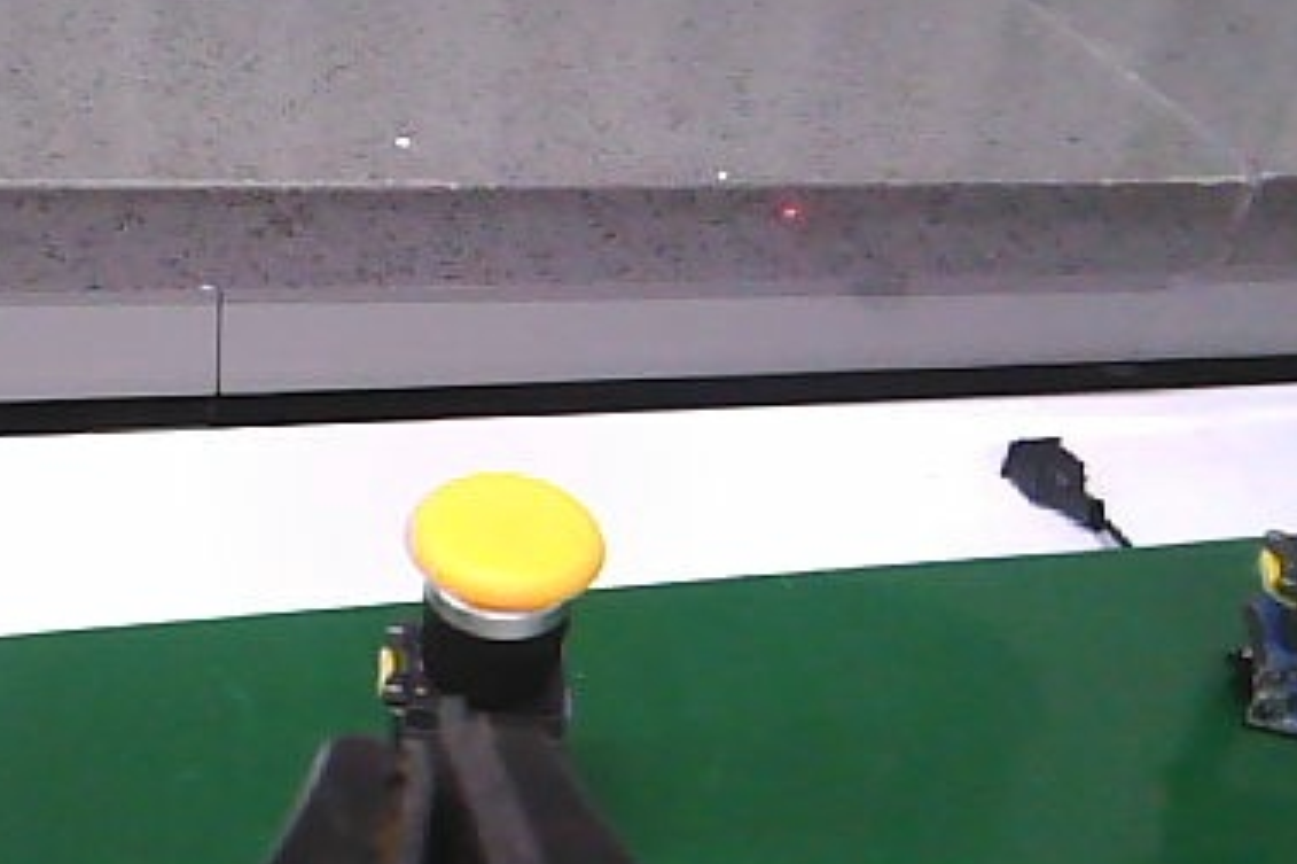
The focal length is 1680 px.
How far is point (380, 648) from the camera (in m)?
0.401
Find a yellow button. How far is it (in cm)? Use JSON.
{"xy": [504, 542], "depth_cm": 33.4}
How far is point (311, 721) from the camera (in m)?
0.380
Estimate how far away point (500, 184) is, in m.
0.556
